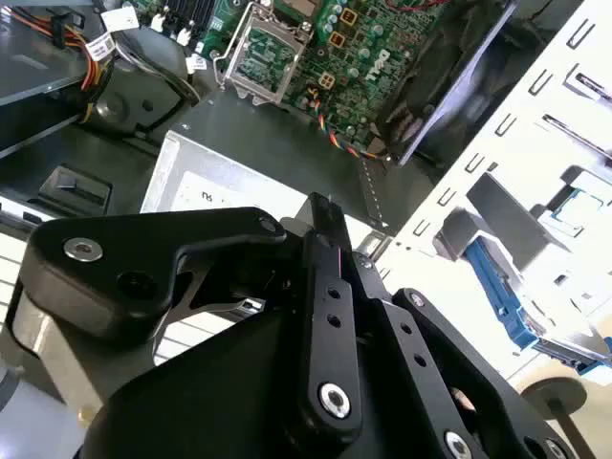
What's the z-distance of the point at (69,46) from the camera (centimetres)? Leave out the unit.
29.6
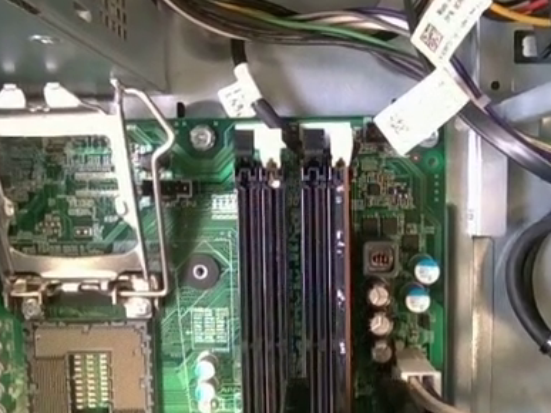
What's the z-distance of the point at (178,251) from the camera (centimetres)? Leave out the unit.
18.7
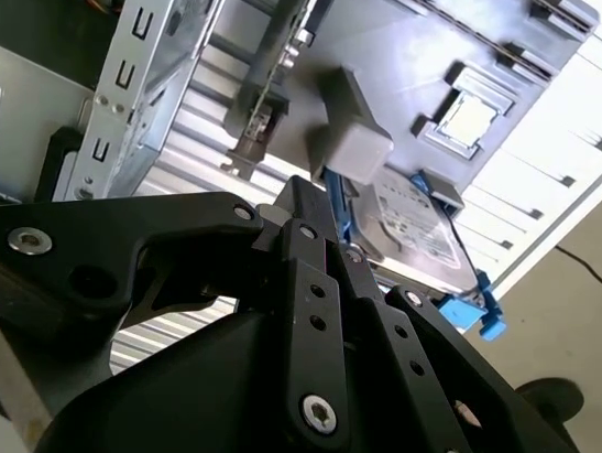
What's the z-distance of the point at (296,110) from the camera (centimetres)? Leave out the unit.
35.1
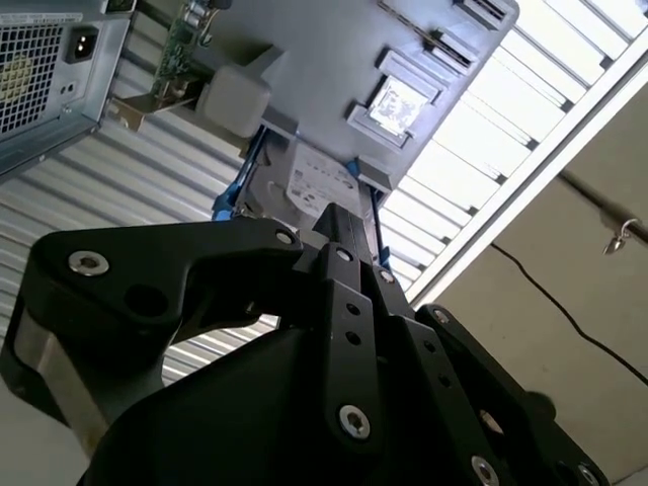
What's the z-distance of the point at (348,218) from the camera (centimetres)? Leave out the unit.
15.5
